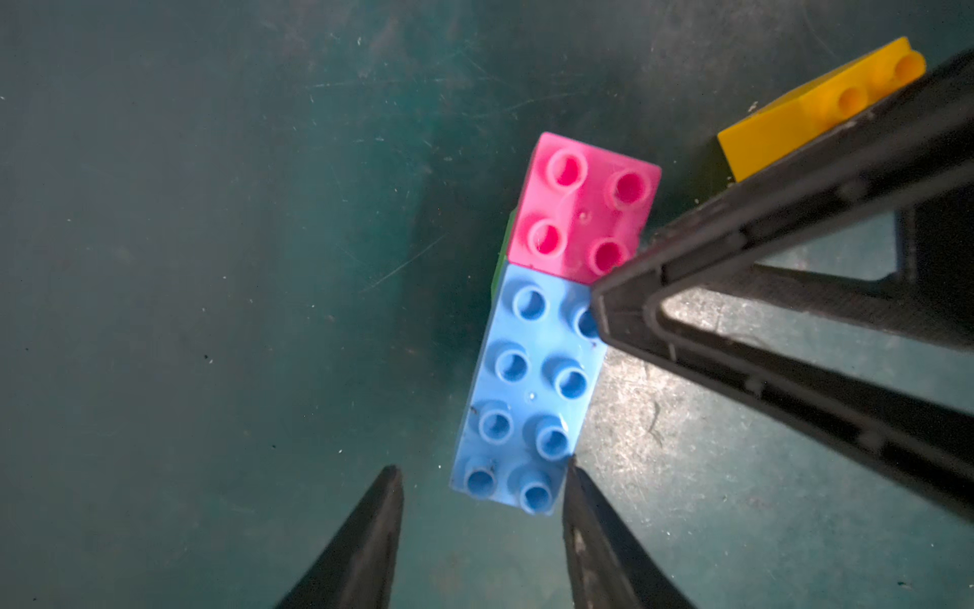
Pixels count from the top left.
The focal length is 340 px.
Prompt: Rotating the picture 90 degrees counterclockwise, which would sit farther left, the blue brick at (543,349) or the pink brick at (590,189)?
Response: the pink brick

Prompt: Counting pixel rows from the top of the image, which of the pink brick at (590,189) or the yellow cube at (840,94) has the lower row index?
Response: the yellow cube

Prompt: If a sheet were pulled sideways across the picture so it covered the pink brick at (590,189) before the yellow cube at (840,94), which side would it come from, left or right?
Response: left

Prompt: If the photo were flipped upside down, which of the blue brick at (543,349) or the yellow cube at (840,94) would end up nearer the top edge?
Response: the blue brick

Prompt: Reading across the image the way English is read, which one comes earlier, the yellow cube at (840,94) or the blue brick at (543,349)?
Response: the blue brick

